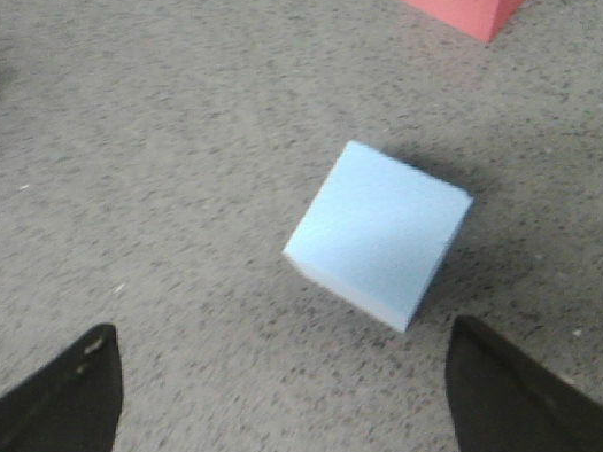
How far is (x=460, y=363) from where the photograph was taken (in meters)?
0.11

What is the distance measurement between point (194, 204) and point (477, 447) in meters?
0.25

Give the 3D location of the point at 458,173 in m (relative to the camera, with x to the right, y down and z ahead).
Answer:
(0.084, -0.028, 0.306)

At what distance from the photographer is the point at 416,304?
237 millimetres

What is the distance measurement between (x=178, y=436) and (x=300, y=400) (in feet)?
0.21

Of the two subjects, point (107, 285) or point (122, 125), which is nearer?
point (107, 285)

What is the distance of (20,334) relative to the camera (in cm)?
32.2

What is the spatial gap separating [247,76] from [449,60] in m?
0.12

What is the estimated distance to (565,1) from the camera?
0.32 m

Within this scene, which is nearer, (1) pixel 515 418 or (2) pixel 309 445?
(1) pixel 515 418

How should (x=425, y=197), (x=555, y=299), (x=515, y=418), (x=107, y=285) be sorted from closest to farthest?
1. (x=515, y=418)
2. (x=425, y=197)
3. (x=555, y=299)
4. (x=107, y=285)

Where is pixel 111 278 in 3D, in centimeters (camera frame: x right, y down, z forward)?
(-10.8, 3.0, 32.2)

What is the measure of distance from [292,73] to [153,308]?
159 mm

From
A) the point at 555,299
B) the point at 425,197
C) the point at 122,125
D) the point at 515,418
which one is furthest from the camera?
the point at 122,125

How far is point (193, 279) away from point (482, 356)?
0.768 feet

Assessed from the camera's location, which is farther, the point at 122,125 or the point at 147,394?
the point at 122,125

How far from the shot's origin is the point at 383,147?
317 millimetres

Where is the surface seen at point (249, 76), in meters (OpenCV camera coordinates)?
(-0.032, -0.092, 0.343)

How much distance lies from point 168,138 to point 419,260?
18.0 cm

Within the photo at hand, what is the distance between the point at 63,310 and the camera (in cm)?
32.1

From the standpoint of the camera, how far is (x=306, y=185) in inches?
12.52

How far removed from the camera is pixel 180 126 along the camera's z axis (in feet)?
1.12

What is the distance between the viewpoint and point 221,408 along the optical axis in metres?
0.29
